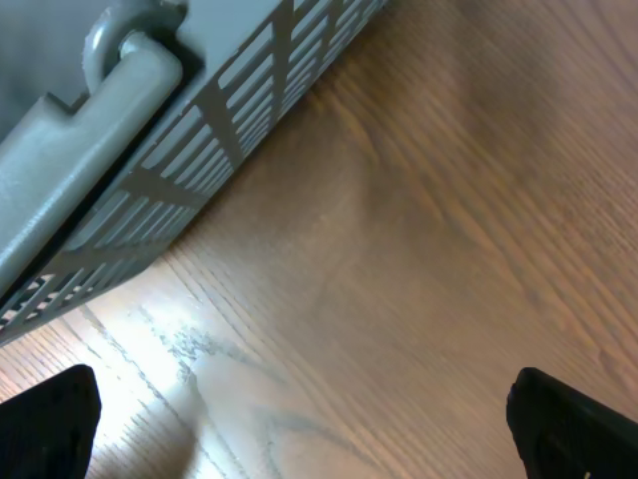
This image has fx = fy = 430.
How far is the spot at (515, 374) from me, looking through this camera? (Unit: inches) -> 14.1 inches
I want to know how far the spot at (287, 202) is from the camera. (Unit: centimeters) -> 34.9 centimeters
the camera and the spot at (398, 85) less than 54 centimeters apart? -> yes
